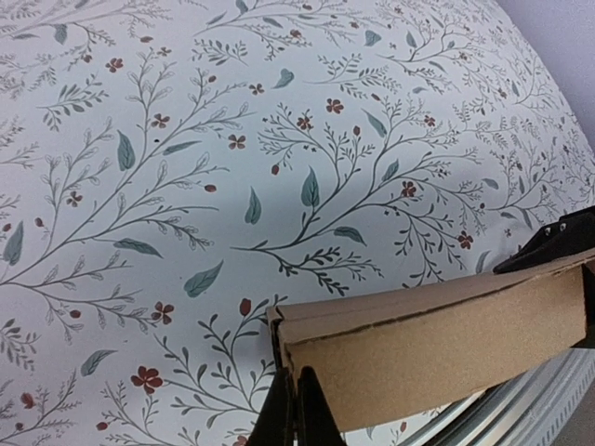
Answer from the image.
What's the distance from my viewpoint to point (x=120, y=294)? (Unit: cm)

Close to 18.1 cm.

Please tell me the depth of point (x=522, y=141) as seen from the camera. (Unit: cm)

About 33.2 cm from the camera.

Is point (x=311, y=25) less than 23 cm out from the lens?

No

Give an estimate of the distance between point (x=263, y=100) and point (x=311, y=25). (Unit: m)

0.121 m

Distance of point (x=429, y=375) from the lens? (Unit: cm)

Around 11.7 cm.

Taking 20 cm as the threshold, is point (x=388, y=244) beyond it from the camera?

Yes

